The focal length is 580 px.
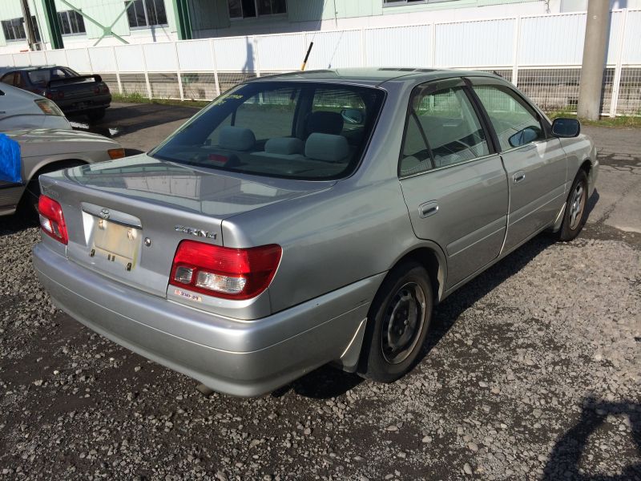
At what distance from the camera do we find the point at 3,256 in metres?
5.52

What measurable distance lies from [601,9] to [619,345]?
898 cm

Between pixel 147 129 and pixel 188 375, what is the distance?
11747mm

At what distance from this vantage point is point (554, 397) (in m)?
3.15

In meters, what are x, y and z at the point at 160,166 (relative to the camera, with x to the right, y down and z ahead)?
(-0.91, -0.42, 3.31)

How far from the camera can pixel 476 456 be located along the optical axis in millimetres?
2734

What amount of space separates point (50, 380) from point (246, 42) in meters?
14.7

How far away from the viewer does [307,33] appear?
15.5 metres

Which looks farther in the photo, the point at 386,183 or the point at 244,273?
the point at 386,183

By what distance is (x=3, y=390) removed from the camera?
3346mm

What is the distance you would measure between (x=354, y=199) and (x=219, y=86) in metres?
15.8

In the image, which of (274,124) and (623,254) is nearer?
(274,124)

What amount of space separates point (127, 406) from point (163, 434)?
0.35 meters

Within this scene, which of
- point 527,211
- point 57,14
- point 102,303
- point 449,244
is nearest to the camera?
point 102,303

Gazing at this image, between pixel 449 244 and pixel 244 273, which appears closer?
pixel 244 273

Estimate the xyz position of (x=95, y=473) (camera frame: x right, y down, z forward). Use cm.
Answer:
(-103, 107, 268)

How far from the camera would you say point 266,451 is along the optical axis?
2799 millimetres

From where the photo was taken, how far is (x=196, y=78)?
18219 millimetres

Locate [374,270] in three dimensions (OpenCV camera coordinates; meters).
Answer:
(0.27, 0.15, 2.88)

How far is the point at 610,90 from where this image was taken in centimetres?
1145

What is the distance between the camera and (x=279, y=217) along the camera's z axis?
2.51m

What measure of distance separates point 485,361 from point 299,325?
4.94 ft

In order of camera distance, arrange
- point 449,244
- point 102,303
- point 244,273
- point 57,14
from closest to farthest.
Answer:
1. point 244,273
2. point 102,303
3. point 449,244
4. point 57,14
